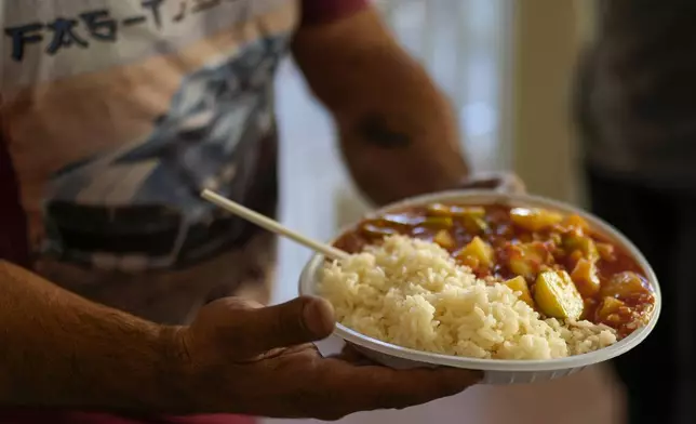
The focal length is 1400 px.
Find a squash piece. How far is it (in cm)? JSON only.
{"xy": [534, 219], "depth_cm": 97.9}
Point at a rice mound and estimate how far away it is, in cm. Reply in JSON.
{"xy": [444, 307], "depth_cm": 86.9}
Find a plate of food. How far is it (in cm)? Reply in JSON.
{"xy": [487, 288], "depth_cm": 88.2}
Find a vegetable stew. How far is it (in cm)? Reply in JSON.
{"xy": [527, 257], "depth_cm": 92.5}
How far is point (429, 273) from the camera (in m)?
0.899
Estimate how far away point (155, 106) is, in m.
1.035
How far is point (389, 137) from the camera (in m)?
1.208
